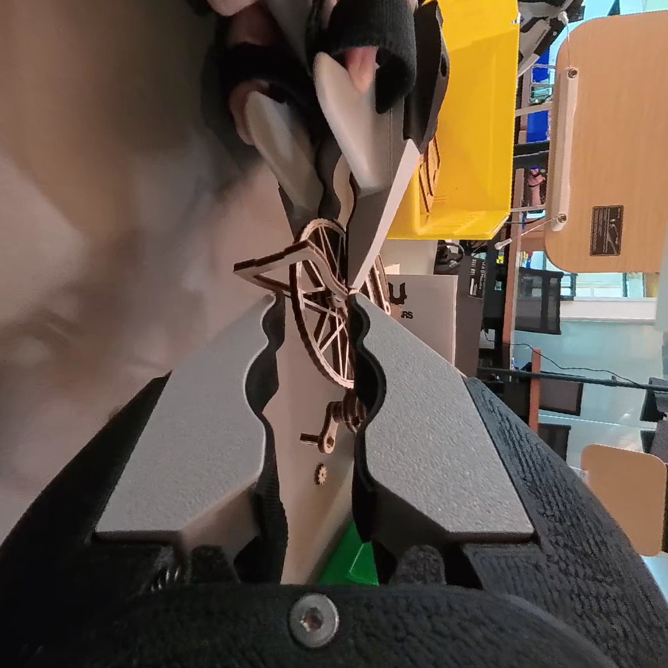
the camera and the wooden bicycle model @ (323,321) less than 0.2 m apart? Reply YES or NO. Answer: YES
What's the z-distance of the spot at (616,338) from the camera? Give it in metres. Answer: 3.763 m or so.
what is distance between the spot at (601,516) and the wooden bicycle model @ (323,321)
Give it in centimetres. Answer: approx 9.6 cm
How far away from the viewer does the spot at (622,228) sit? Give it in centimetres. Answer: Around 60.5 cm.
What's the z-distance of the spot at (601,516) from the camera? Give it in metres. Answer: Somewhere near 0.068 m.
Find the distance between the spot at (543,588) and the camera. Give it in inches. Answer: 2.3 in.
